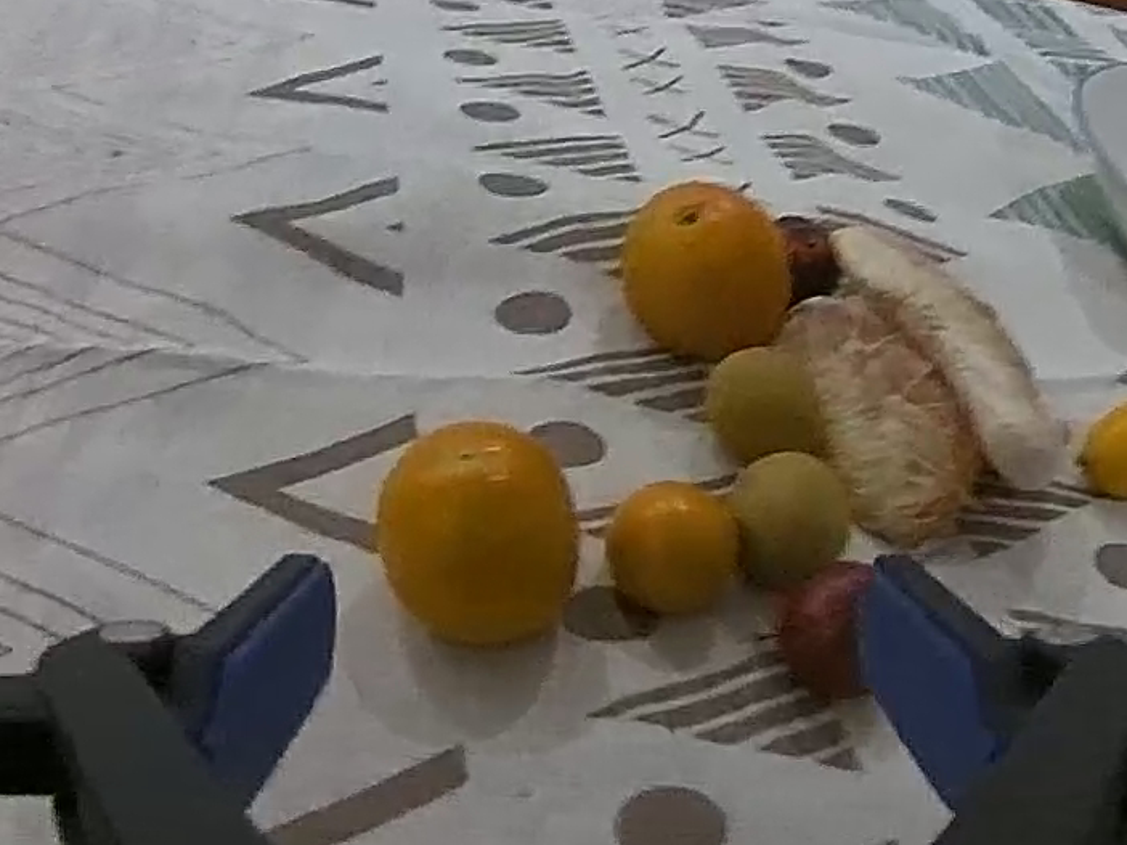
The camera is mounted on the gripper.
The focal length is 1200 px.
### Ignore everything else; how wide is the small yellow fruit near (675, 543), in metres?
0.025 meters

